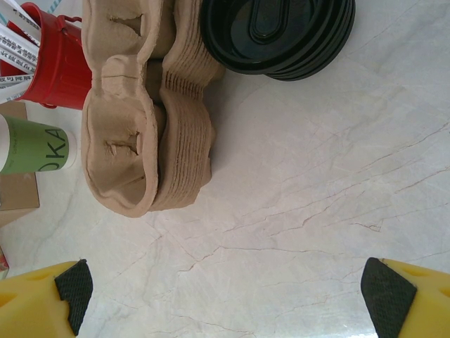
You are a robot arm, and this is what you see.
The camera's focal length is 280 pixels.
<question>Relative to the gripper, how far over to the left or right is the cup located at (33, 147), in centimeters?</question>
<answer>25.3 to the left</answer>
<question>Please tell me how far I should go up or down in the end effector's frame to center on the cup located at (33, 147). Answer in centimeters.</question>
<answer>6.2 down</answer>
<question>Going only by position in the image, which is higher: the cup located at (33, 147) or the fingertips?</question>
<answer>the cup located at (33, 147)</answer>
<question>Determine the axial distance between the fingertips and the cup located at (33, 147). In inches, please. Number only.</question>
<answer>10.7</answer>
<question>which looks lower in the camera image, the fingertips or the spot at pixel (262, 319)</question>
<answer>the spot at pixel (262, 319)</answer>
